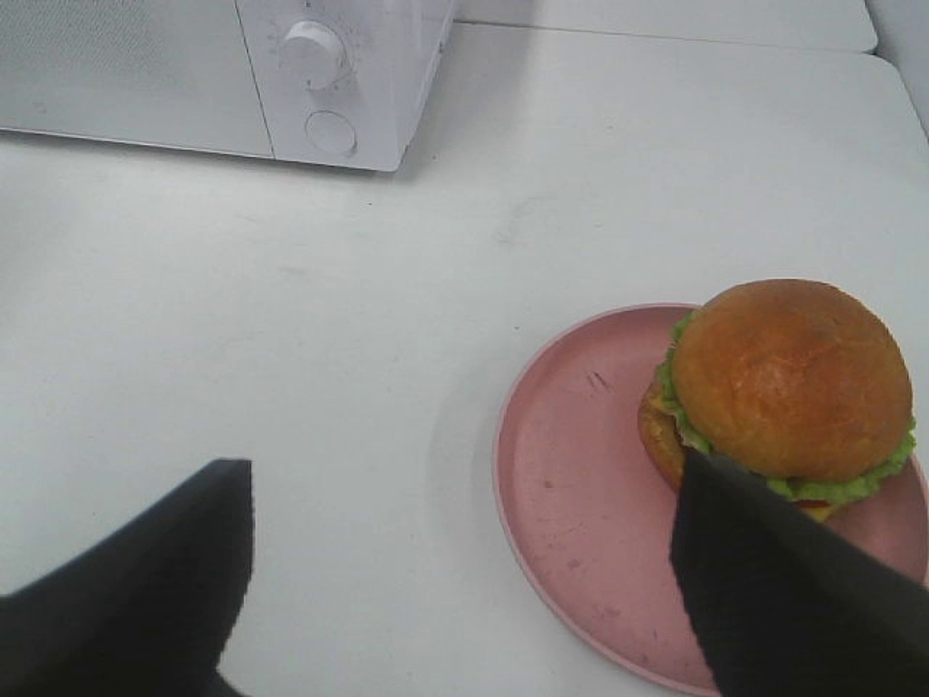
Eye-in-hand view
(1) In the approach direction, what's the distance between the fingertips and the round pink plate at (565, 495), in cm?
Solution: 21.0 centimeters.
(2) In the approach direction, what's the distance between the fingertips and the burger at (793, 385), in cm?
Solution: 15.8 centimeters.
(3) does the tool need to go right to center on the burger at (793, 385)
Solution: Yep.
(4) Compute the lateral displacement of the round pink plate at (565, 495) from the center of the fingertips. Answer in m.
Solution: 0.055 meters to the right.
